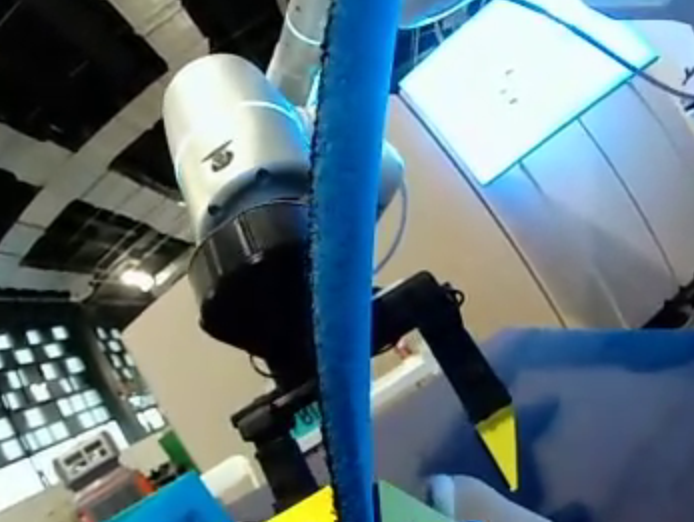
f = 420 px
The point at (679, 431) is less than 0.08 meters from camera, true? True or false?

false

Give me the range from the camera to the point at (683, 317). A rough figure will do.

The depth of the point at (683, 317) is 1.8 meters.

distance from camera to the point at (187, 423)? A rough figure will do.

Measured from the camera, the point at (187, 423) is 2.4 meters away.

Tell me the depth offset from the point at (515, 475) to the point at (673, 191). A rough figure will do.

Taking the point at (515, 475) as the reference, the point at (673, 191) is farther away by 1.8 meters.

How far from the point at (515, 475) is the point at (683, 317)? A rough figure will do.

The real-world distance between the point at (683, 317) and the point at (515, 475) is approximately 2.4 meters.

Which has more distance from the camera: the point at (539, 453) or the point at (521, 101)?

Between the point at (521, 101) and the point at (539, 453), the object deeper in the scene is the point at (521, 101).

